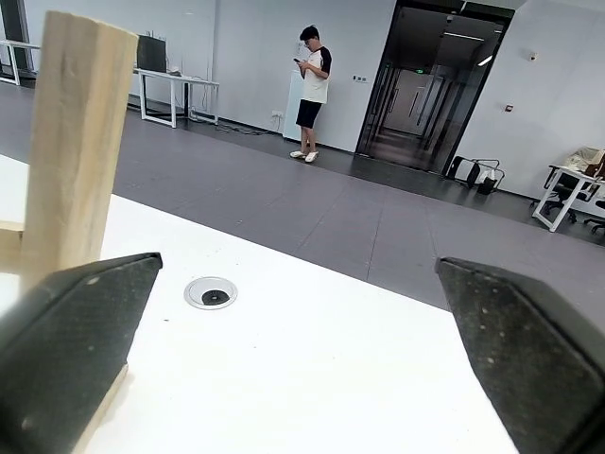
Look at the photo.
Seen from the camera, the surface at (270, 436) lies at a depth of 0.210 m.
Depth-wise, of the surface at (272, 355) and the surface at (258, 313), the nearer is the surface at (272, 355).
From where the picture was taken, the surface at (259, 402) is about 0.229 m away.
